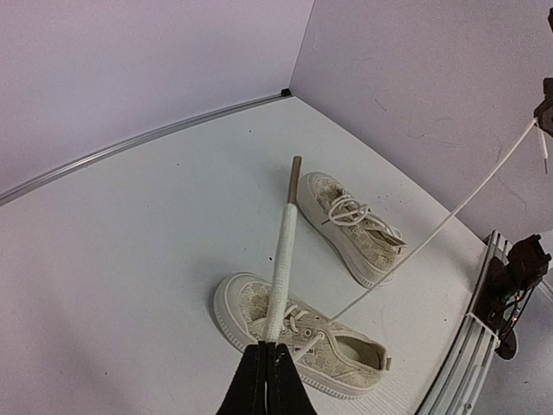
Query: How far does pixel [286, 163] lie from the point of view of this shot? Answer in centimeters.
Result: 63.7 cm.
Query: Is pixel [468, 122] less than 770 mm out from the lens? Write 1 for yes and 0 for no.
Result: 1
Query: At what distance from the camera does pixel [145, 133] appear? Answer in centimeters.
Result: 62.0 cm.
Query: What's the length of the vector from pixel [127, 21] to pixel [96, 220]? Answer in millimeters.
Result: 360 mm.
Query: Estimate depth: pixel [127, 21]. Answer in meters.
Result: 0.417 m.
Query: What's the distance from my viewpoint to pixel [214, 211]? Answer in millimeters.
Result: 504 mm.
